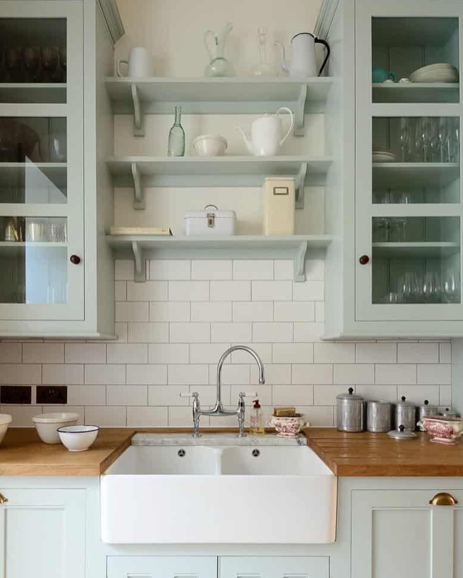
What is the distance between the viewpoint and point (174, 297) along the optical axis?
99.5 inches

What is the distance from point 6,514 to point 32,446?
1.07 feet

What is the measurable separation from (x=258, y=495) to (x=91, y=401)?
1006mm

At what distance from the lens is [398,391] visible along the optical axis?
2.54m

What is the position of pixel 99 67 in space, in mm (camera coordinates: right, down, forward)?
(-517, -862, 2216)

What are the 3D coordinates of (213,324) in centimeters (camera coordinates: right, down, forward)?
(-8, 16, 252)

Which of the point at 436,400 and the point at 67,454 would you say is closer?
the point at 67,454

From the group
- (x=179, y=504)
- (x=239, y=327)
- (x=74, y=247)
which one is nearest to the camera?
(x=179, y=504)

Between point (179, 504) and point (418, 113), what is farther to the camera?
point (418, 113)

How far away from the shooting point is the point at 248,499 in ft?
5.86

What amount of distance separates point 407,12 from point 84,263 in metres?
1.57

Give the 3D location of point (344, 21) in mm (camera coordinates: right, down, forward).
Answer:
(431, -1024, 2197)

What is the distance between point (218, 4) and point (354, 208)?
1196 millimetres

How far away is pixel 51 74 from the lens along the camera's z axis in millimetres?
2164

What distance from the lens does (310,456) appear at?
219cm

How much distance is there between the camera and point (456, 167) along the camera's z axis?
221cm

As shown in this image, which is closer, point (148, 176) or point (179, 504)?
point (179, 504)

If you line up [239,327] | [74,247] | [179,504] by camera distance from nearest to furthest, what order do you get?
[179,504]
[74,247]
[239,327]

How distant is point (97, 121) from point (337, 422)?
158 centimetres

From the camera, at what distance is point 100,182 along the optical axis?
2227 millimetres

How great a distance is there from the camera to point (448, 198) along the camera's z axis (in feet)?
7.24

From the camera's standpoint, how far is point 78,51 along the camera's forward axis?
7.06 ft

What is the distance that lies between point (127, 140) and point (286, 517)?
171cm
